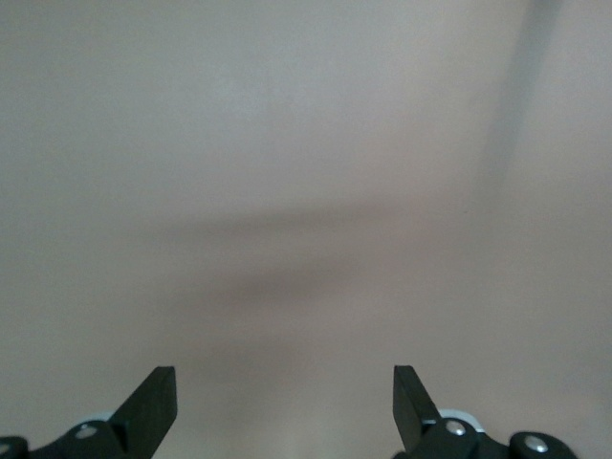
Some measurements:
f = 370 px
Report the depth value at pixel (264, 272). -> Approx. 22.1 inches
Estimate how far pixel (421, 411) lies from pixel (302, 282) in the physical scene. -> Approx. 17.9 inches
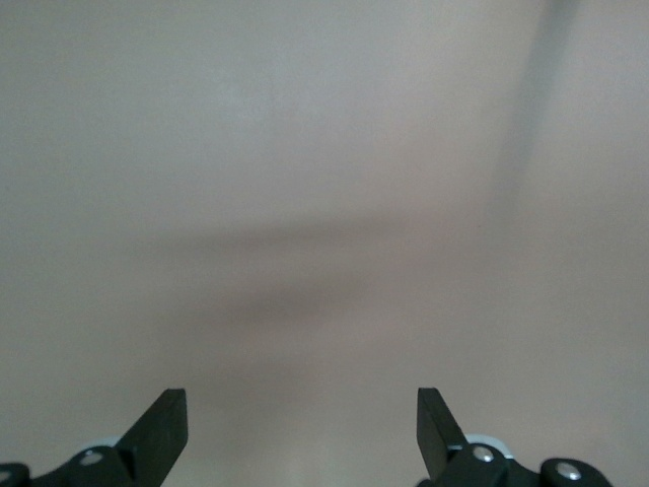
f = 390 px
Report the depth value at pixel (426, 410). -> Approx. 5.2 inches
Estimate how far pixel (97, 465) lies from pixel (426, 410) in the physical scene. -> Approx. 3.8 inches
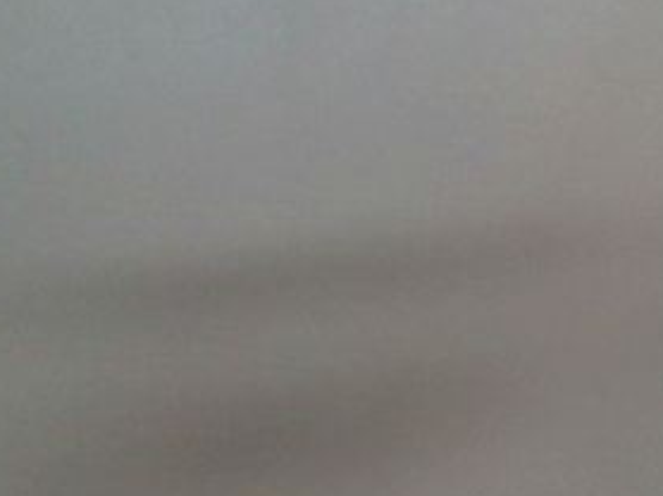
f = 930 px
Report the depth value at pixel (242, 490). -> Approx. 21.7 inches
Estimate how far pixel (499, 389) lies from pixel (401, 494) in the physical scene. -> Approx. 3.5 inches
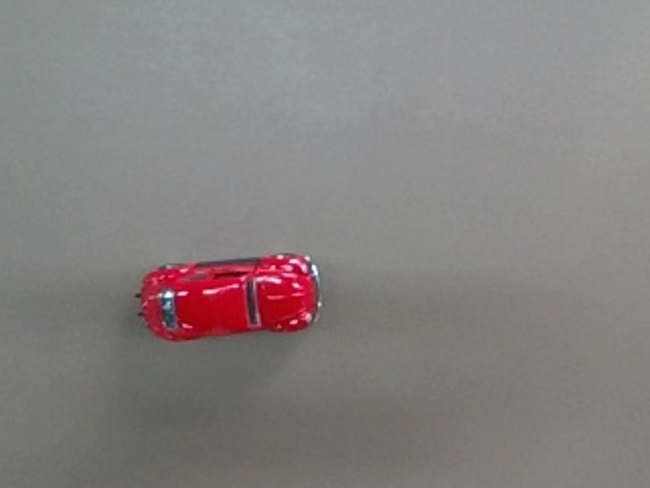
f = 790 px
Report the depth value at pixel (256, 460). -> Approx. 19.2 inches
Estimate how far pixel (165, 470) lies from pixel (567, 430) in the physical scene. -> Approx. 9.9 inches
